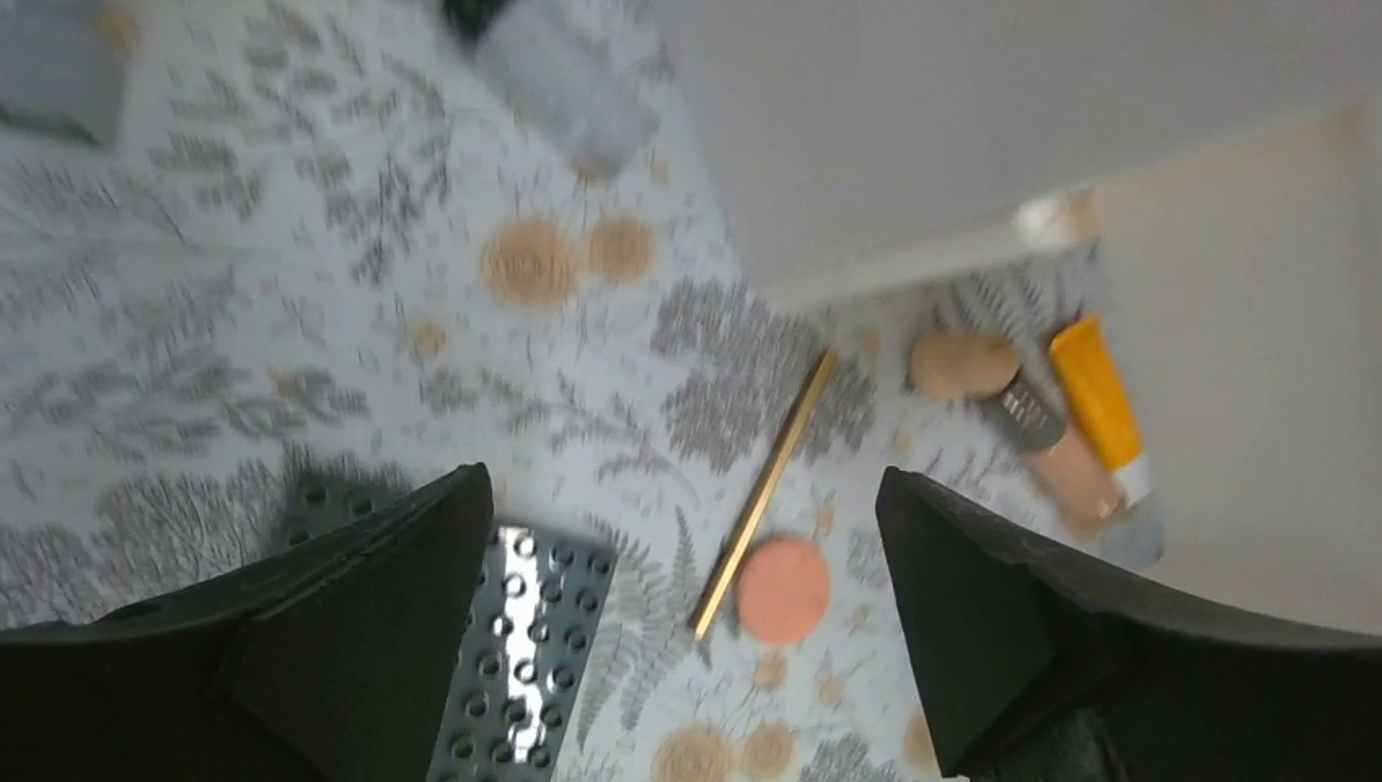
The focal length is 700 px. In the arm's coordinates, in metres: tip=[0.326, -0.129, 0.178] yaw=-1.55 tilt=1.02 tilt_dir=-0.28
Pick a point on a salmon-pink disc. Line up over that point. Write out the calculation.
Salmon-pink disc: pixel (784, 577)
Where the gripper would land: (521, 467)
Gap right in the image ≈ 0.126 m
Gap up in the image ≈ -0.053 m
Image right, in the arm's axes = (cos(yaw), sin(yaw)) = (cos(-1.55), sin(-1.55)) = (0.021, -1.000)
Image up, in the arm's axes = (-sin(yaw), cos(yaw)) = (1.000, 0.021)
Move = gap right * image right + gap up * image up = 0.126 * (0.021, -1.000) + (-0.053) * (1.000, 0.021) = (-0.050, -0.127) m
Goal = tip + move = (0.326, -0.129) + (-0.050, -0.127) = (0.276, -0.256) m
Distance to move = sqrt((-0.050)^2 + (-0.127)^2) = 0.136 m
Lined up already (within 0.02 m)? 0.136 >= 0.02, so no
